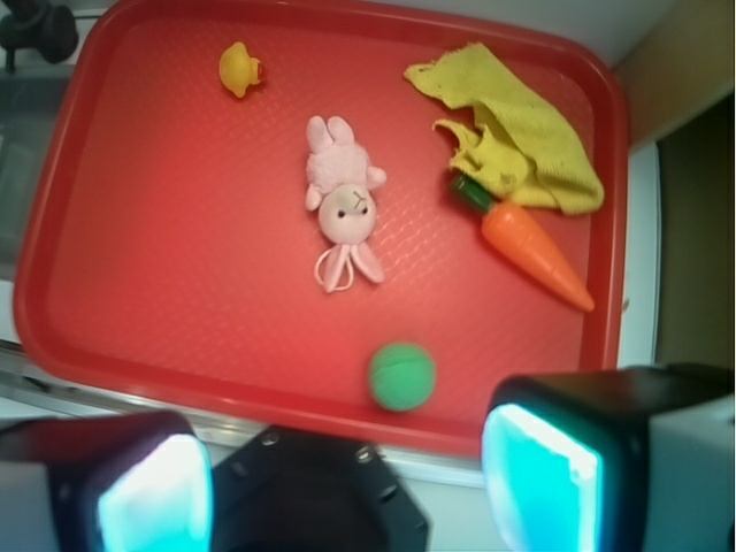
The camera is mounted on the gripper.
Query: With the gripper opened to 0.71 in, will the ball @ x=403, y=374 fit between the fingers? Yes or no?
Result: No
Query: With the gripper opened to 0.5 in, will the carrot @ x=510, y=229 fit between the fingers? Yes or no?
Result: No
